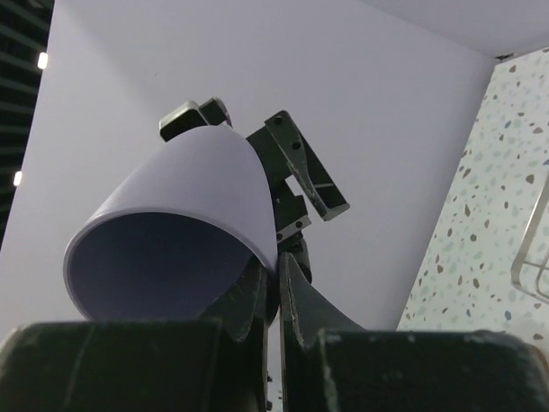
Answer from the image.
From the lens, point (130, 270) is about 153 mm away.
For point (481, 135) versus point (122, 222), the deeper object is point (481, 135).
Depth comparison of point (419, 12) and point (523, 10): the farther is point (419, 12).
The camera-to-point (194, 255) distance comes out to 181 mm.
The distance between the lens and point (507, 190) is 630 mm.
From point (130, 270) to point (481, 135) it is 800 mm.
